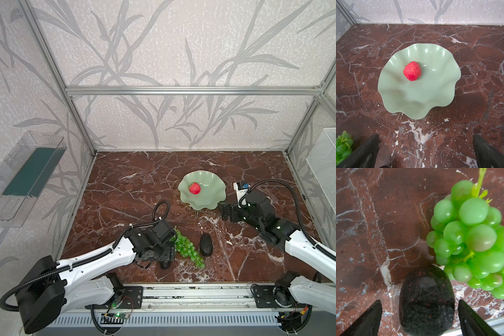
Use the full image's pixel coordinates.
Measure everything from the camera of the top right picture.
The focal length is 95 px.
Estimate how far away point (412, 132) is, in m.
0.253
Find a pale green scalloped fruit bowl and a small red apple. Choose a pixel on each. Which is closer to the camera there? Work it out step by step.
Pale green scalloped fruit bowl: pixel (417, 107), depth ≈ 25.2 cm
Small red apple: pixel (412, 71), depth ≈ 28.7 cm
Depths: 25.2 < 28.7
Closer to the camera: pale green scalloped fruit bowl
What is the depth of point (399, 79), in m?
0.321
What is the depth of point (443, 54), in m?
0.288
